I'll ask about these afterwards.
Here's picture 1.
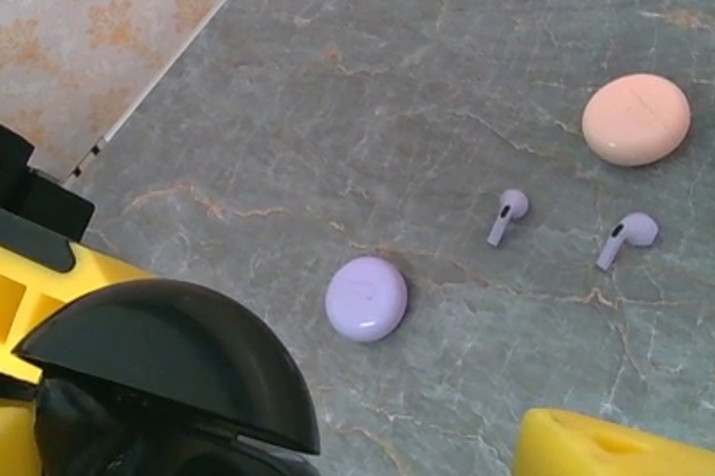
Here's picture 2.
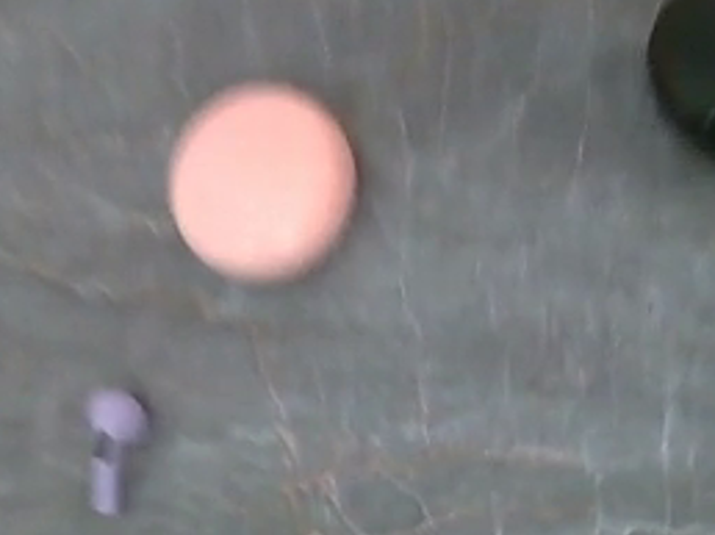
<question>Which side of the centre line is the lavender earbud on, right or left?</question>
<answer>left</answer>
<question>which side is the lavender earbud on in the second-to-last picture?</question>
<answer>right</answer>
